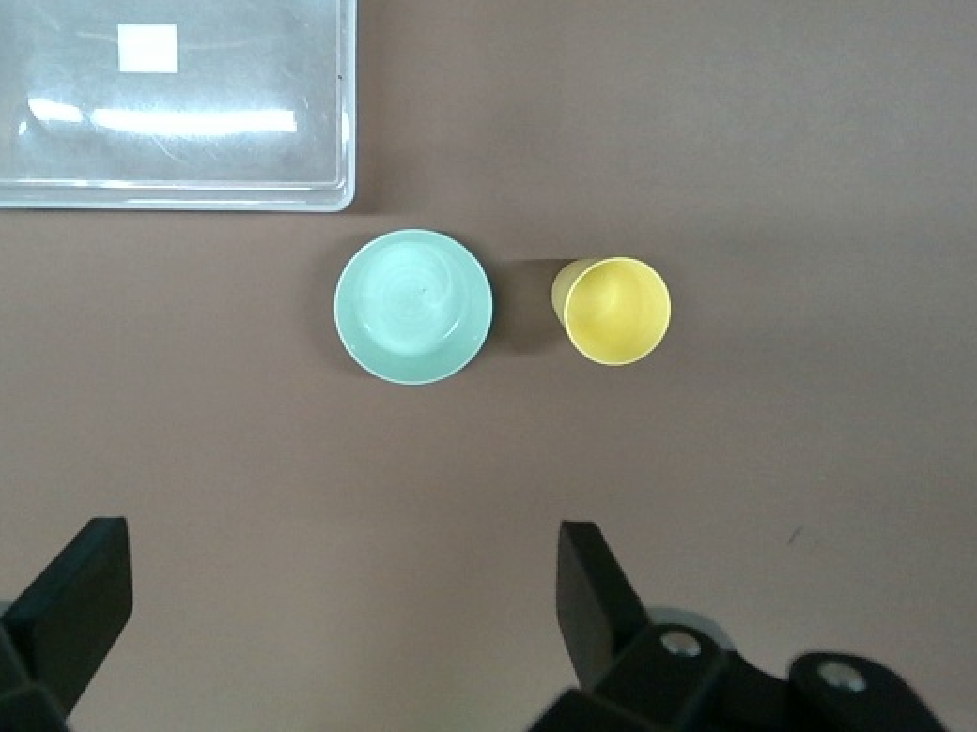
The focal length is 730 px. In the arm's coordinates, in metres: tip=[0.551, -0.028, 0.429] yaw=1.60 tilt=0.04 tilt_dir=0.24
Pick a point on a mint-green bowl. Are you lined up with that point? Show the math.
Mint-green bowl: at (414, 291)
Where the gripper would land: (372, 301)
Error right in the image ≈ 0.034 m
Error up in the image ≈ 0.006 m
Image right, in the arm's axes = (cos(yaw), sin(yaw)) = (cos(1.60), sin(1.60)) = (-0.029, 1.000)
Image up, in the arm's axes = (-sin(yaw), cos(yaw)) = (-1.000, -0.029)
Move = error right · image right + error up · image up = 0.034 · (-0.029, 1.000) + 0.006 · (-1.000, -0.029) = (-0.007, 0.034) m
Target = tip + move = (0.551, -0.028) + (-0.007, 0.034) = (0.544, 0.006) m
Length of the move = √((-0.007)² + 0.034²) = 0.035 m
Lined up (within 0.02 m)? 0.035 ≥ 0.02, so no
